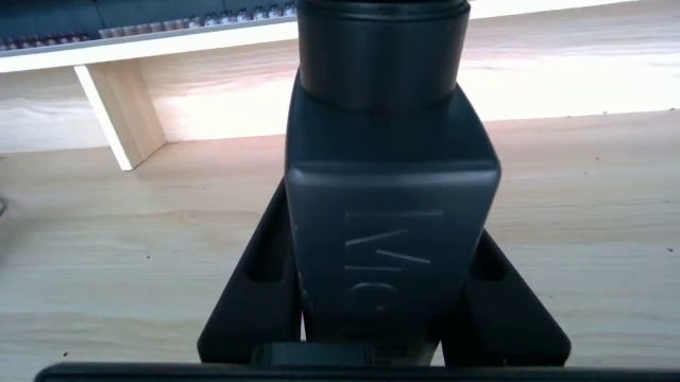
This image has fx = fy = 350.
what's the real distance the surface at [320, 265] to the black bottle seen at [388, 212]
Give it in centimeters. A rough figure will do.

approximately 2 cm

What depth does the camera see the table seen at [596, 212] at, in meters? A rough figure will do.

approximately 0.32 m

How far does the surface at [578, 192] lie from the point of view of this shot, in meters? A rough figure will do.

approximately 0.35 m

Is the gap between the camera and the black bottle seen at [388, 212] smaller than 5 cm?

no

